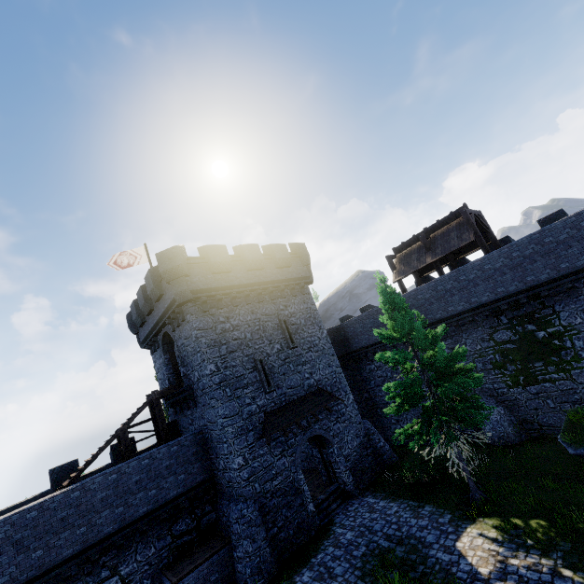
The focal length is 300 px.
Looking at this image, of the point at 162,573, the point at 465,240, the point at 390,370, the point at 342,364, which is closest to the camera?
the point at 162,573

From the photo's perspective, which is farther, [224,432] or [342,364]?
[342,364]

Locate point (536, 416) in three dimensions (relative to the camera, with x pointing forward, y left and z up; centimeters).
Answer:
(1715, -1396, -713)

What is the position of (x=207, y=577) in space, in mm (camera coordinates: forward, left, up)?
(13532, 3882, -13012)

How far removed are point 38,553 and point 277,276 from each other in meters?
17.7

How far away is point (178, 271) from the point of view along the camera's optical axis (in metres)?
16.8

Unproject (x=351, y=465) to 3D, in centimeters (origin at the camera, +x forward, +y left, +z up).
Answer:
(1899, -373, -1109)

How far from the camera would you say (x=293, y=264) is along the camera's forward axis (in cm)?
2278

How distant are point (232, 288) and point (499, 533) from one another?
16.5 m

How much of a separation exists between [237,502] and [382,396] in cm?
1428

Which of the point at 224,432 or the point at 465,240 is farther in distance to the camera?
the point at 465,240

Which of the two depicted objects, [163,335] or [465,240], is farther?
[163,335]

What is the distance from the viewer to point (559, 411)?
16380 mm

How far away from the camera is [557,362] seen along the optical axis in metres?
16.2

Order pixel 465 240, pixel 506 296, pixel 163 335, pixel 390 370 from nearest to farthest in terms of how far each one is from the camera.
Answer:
1. pixel 506 296
2. pixel 465 240
3. pixel 163 335
4. pixel 390 370

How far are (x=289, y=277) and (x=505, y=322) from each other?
45.1 feet

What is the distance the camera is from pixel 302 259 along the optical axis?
76.8ft

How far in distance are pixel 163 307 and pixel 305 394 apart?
10.6 meters

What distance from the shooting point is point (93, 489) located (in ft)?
45.7

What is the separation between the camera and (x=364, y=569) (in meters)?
11.8

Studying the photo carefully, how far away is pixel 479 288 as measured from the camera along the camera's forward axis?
59.3ft

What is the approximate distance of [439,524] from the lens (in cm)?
1245

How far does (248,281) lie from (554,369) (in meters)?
18.1
